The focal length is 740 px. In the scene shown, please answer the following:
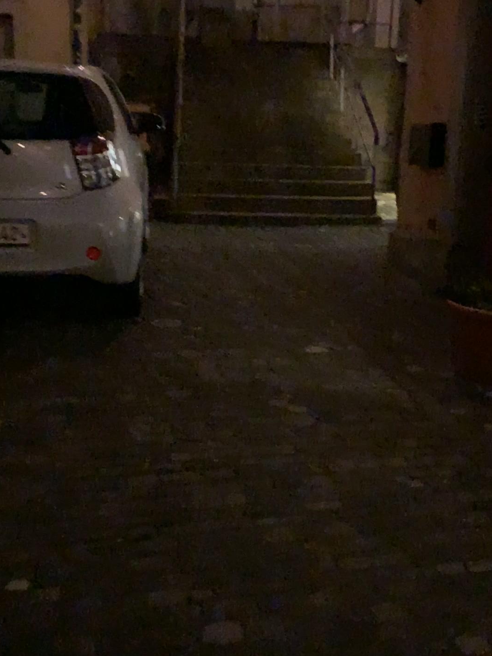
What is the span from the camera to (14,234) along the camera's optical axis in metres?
3.82

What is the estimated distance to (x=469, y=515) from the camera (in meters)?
2.36

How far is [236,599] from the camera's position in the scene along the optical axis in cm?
197

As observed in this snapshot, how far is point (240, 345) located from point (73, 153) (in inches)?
52.7

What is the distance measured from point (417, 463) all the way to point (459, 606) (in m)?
0.76

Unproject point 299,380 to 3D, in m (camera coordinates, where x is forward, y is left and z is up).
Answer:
(3.40, -0.25, -0.24)

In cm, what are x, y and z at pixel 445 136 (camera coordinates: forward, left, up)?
(488, -134, 129)

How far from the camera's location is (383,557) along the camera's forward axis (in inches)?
84.6

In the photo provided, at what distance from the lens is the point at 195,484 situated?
8.28ft

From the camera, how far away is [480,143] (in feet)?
14.9

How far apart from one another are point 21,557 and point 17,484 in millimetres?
419

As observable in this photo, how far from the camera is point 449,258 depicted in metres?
4.88

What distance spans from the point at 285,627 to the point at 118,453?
1.05m

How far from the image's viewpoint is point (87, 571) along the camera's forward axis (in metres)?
2.06

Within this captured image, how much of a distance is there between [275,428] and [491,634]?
123 cm

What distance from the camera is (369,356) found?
372 cm

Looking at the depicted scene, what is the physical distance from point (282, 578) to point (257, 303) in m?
2.59

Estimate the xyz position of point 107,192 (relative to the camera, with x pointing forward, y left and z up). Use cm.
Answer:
(389, 73, 72)
